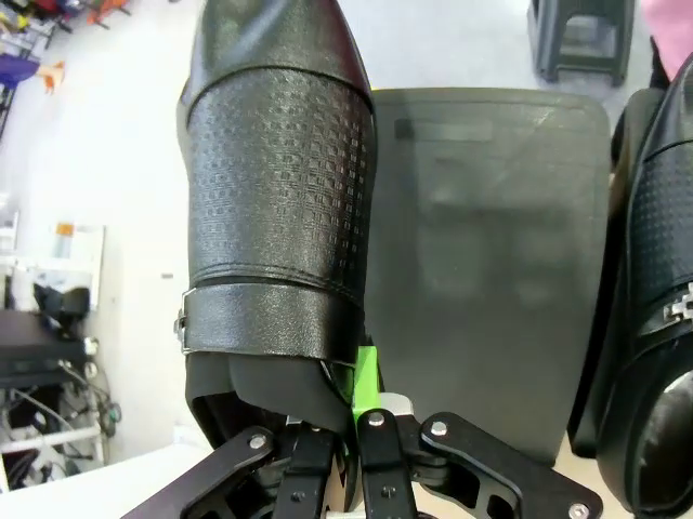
Checking: how far is the neighbour shoe at pixel 650,325 from my camera right now?
approx. 14.8 cm
Please tell me the depth of the spot at pixel 480,388 as seen from the camera.
approx. 25.3 cm
Along the viewing direction, how far away is the spot at pixel 458,370?
approx. 25.8 cm
The spot at pixel 612,362 — depth?
approx. 20.1 cm
Work out how far the spot at pixel 643,333 is from the camera's viewpoint.
approx. 15.2 cm
If you stretched a string from the neighbour shoe at pixel 650,325 straight to the spot at pixel 458,370, how long would it be?
approx. 13.7 cm
The spot at pixel 473,62 is how far from the camera?
approx. 120.3 cm
